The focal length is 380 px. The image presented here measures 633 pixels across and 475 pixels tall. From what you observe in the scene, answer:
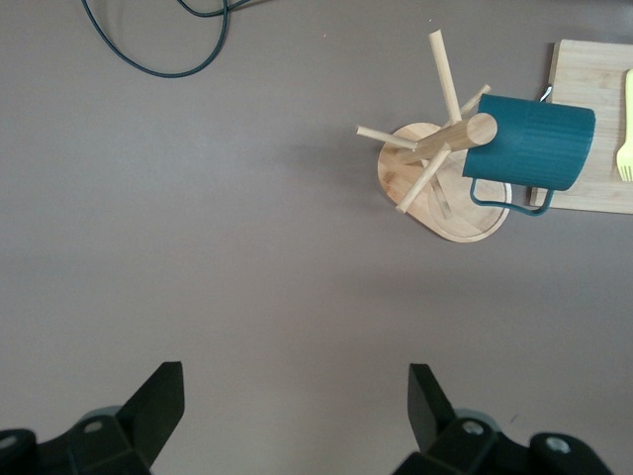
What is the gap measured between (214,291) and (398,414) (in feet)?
1.216

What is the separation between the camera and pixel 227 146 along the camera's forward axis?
0.586 metres

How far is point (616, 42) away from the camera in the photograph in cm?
56.2

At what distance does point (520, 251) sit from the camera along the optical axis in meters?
0.607

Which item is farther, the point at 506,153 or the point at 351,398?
the point at 351,398

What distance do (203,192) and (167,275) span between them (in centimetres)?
14.6

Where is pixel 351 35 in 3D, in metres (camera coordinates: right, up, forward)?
(0.047, 0.306, 0.564)

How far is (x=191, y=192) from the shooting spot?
0.596 meters

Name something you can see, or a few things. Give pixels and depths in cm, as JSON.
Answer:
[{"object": "rack", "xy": [435, 202], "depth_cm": 58.8}, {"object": "cup", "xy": [529, 142], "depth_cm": 33.6}]

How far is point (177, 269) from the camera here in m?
0.613

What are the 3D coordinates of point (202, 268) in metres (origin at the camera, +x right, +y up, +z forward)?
(-0.188, -0.043, 0.612)

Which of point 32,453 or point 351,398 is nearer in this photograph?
point 32,453

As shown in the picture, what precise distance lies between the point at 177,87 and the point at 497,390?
2.317ft

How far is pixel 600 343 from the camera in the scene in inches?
24.71

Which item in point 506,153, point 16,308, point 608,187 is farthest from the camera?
point 16,308

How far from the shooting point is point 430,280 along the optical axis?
0.614 metres

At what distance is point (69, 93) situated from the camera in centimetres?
57.5

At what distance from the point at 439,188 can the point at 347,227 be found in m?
0.151
